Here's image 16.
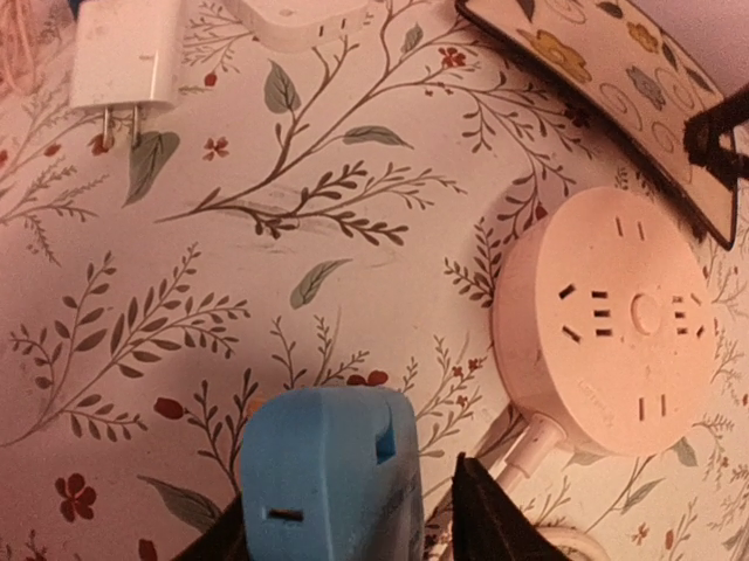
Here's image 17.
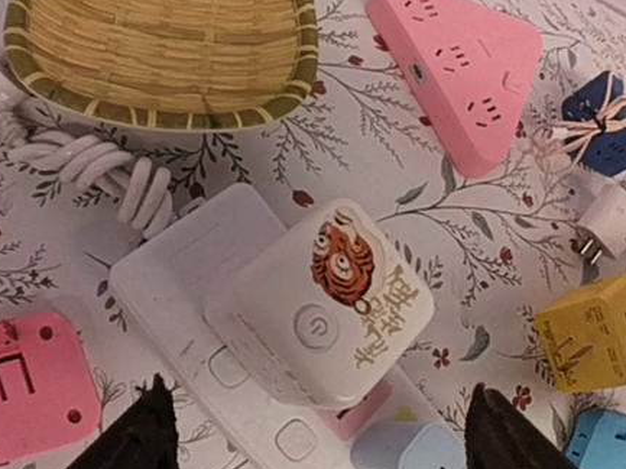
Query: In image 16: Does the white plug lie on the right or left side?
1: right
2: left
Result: 2: left
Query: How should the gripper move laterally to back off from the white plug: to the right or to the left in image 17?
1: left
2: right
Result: 1: left
